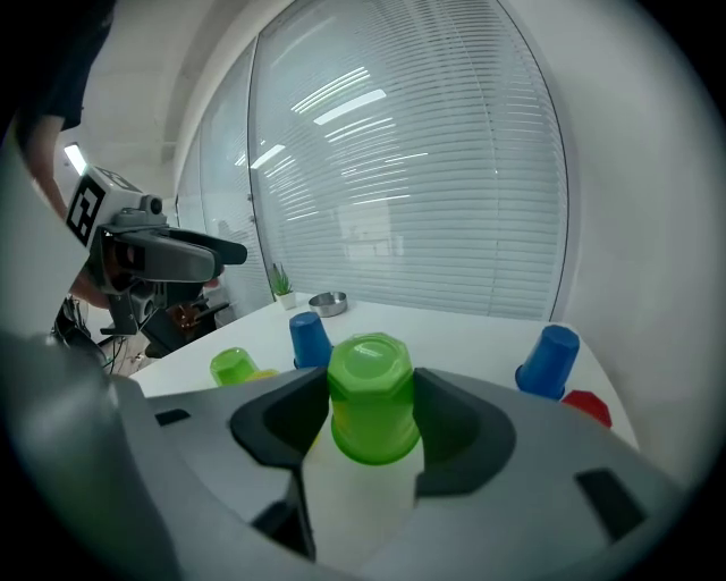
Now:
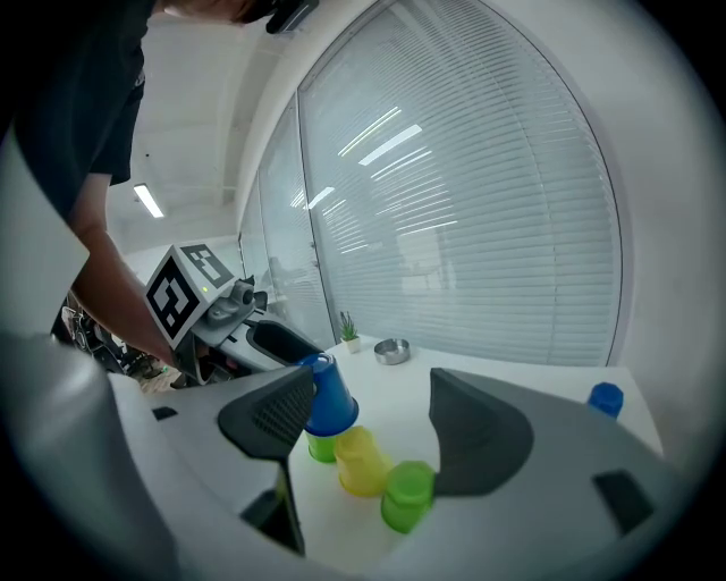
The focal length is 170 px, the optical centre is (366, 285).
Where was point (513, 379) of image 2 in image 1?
[452, 327]
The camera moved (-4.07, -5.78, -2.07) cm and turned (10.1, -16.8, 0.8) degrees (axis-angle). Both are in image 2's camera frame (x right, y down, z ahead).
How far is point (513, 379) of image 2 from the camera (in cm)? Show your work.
Match in image 1: (452, 327)
Lens distortion: too large to triangulate
Depth by eye ≈ 24.8 cm
